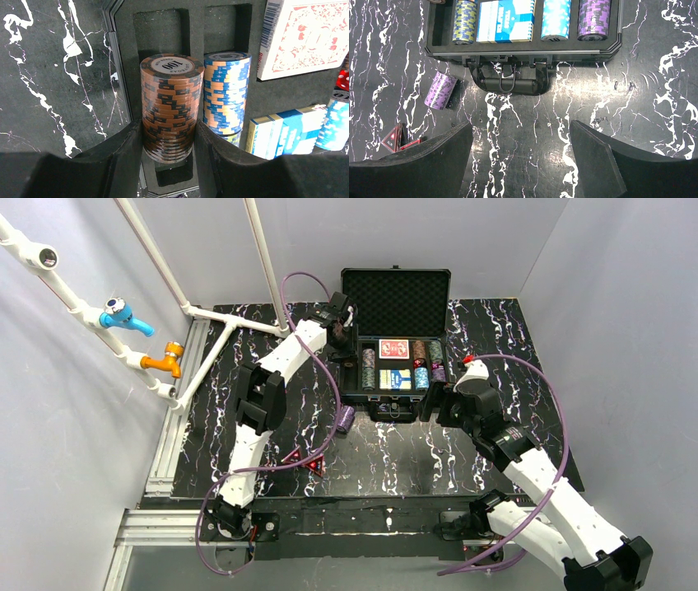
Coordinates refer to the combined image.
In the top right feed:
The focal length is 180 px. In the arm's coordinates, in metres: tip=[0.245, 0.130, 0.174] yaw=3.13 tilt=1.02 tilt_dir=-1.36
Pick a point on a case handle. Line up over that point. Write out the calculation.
Case handle: pixel (507, 84)
Spot straight below the gripper: (553, 122)
Error right in the image ≈ -0.072 m
Error up in the image ≈ 0.064 m
Image right, in the arm's axes = (cos(yaw), sin(yaw)) = (cos(3.13), sin(3.13)) = (-1.000, 0.012)
Image up, in the arm's axes = (-sin(yaw), cos(yaw)) = (-0.012, -1.000)
Move = error right × image right + error up × image up = -0.072 × (-1.000, 0.012) + 0.064 × (-0.012, -1.000) = (0.071, -0.065) m
Goal = tip + move = (0.245, 0.130) + (0.071, -0.065) = (0.316, 0.065) m
Length of the move = √(0.071² + (-0.065)²) = 0.096 m
Lined up already (within 0.02 m)? 0.096 ≥ 0.02, so no
